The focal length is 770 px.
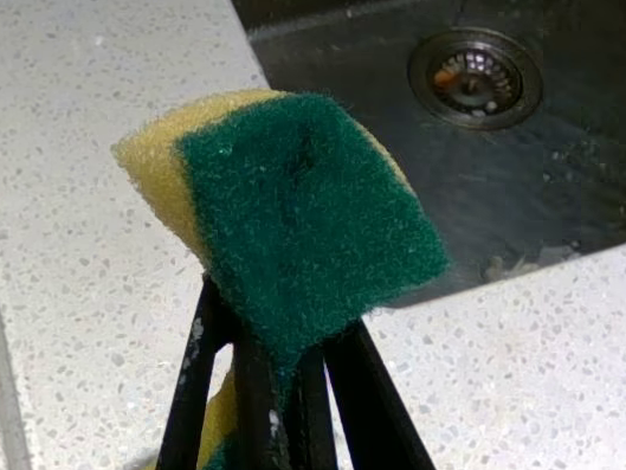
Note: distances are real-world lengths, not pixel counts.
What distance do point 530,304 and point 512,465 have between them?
71 millimetres

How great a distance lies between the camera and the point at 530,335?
0.33m

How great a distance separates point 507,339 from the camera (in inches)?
13.03

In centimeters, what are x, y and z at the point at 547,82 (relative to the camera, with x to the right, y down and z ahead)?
(19.8, -13.0, 71.7)

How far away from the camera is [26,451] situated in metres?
0.28

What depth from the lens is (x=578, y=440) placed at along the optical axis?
31.2cm

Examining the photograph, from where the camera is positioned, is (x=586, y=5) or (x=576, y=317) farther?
(x=586, y=5)

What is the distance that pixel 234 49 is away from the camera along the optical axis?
40.1 centimetres

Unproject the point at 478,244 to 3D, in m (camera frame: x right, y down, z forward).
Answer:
(0.126, 0.009, 0.625)

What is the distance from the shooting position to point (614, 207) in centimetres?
65.4

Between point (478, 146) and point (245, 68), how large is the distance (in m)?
0.33

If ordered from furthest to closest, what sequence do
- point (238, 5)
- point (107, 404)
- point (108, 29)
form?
point (238, 5) > point (108, 29) > point (107, 404)

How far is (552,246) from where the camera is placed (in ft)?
2.07

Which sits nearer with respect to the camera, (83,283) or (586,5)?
(83,283)

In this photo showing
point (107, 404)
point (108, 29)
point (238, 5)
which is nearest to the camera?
point (107, 404)

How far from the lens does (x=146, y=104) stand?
374 millimetres

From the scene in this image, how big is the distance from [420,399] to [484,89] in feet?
1.48

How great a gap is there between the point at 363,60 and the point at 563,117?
17.6 cm

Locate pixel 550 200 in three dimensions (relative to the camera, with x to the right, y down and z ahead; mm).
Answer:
(186, -25, 652)

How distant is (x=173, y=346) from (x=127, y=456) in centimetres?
4.9

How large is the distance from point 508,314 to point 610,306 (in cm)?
4.4

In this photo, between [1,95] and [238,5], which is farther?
[238,5]

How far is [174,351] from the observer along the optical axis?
31.1cm
